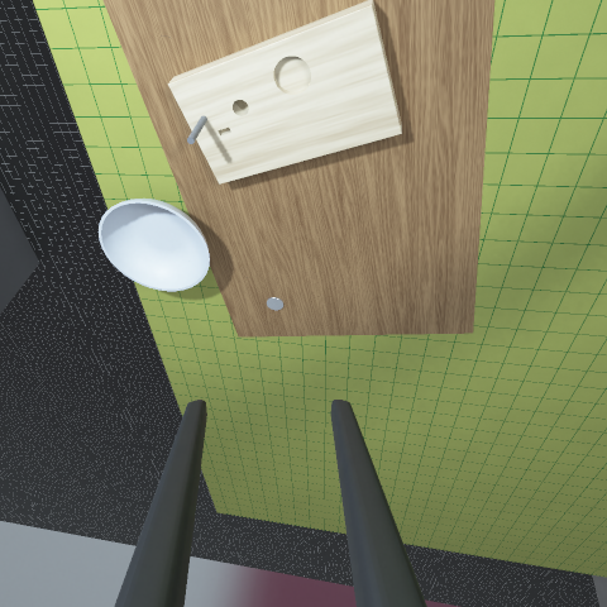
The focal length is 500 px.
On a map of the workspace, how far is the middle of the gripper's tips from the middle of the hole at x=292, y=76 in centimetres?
4.3 cm
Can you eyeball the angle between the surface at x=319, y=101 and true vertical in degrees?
90 degrees
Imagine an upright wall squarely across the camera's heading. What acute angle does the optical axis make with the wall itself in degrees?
46 degrees
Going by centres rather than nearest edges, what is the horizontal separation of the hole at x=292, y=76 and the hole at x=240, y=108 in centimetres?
4.9 cm
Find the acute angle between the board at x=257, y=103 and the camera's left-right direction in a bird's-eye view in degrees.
19 degrees
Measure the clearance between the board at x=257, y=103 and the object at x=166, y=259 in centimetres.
4.5 cm
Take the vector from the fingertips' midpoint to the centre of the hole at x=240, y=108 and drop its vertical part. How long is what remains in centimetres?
9.1 cm
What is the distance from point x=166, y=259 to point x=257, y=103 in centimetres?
21.3 cm
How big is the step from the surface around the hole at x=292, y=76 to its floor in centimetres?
0.6 cm
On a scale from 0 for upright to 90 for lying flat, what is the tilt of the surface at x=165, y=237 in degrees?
90 degrees
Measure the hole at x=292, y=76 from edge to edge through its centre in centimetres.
2.8 cm
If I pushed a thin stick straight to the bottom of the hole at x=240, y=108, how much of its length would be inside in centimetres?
1.2 cm
